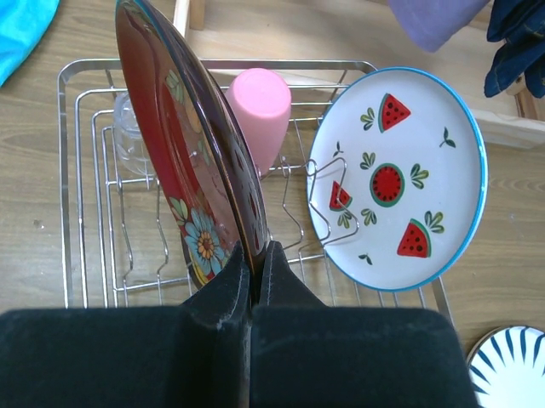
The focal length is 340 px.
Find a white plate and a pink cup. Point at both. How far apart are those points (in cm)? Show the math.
White plate: at (507, 359), depth ≈ 42.2 cm
Pink cup: at (258, 95), depth ≈ 28.6 cm
Difference across the image ≈ 42.7 cm
Depth difference = 42.2 − 28.6 = 13.6 cm
Total distance = √(difference across the image² + depth difference²) = √(42.7² + 13.6²) = 44.8 cm
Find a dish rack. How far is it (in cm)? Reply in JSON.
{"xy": [122, 248], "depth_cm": 35.2}
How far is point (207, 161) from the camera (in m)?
0.160
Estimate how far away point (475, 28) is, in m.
0.580
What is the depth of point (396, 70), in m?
0.295
